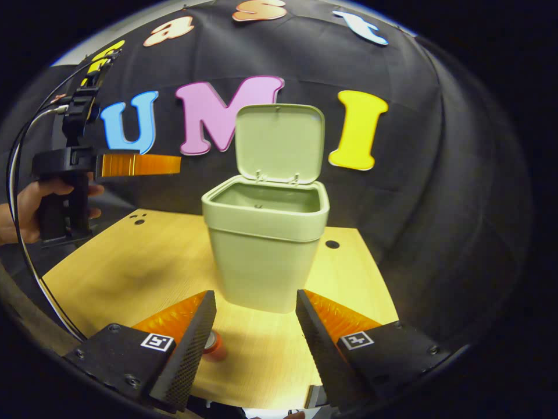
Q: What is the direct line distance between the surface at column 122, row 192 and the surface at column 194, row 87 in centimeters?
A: Straight line: 70.2 cm.
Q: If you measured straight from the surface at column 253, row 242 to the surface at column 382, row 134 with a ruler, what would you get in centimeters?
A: approx 54.4 cm
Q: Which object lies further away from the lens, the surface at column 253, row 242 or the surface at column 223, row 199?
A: The surface at column 223, row 199 sits farther back.
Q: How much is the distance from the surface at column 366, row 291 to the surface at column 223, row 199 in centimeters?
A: Roughly 46.9 cm.
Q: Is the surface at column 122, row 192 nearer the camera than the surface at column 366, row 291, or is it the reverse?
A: The nearer one is the surface at column 366, row 291.
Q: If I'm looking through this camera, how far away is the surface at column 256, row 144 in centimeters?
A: The depth is 39.7 cm.
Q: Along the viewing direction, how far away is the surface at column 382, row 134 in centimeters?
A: Around 48.4 cm.
